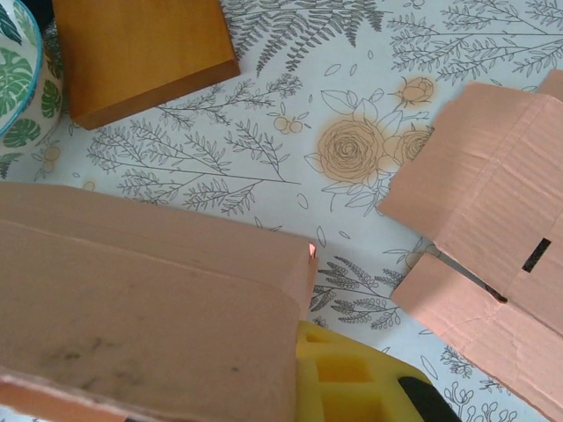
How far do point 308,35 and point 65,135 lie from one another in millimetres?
190

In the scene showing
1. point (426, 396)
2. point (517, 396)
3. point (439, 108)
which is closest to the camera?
point (426, 396)

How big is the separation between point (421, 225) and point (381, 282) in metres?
0.040

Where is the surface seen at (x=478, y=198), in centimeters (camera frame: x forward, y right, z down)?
(17.7, 10.1, -0.6)

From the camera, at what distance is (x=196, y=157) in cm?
23.0

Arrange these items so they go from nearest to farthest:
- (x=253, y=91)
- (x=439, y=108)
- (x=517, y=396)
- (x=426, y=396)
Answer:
(x=426, y=396) → (x=517, y=396) → (x=439, y=108) → (x=253, y=91)

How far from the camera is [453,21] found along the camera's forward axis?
0.724ft

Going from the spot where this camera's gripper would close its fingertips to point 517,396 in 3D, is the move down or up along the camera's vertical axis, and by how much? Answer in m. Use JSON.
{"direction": "down", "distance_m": 0.060}

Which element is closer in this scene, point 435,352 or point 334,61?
point 435,352

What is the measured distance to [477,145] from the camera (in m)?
0.186

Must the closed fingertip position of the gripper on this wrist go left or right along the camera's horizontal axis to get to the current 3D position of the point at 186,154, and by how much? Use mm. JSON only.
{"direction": "left", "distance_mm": 68}

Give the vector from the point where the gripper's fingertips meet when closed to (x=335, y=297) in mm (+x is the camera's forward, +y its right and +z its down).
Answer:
(106, 29, 15)

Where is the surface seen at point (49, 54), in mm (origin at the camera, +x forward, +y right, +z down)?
(216, -149, -100)

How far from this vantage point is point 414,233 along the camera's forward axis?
0.199 m

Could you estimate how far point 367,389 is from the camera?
0.199 ft

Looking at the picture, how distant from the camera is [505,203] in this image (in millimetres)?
176

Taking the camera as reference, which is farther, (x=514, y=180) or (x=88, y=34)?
(x=88, y=34)

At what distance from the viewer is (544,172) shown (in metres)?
0.176

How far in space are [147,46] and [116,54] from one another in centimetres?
2.3

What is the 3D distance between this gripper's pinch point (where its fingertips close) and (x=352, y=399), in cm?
3.7

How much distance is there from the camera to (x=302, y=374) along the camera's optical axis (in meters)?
0.065

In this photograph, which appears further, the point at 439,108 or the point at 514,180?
the point at 439,108

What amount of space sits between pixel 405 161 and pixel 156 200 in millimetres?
162

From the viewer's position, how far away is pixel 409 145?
8.24 inches

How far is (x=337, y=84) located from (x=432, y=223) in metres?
0.109

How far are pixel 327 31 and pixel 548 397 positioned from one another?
24.7 centimetres

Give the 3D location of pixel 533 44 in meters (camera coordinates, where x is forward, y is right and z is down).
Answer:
(0.210, 0.154, -0.103)
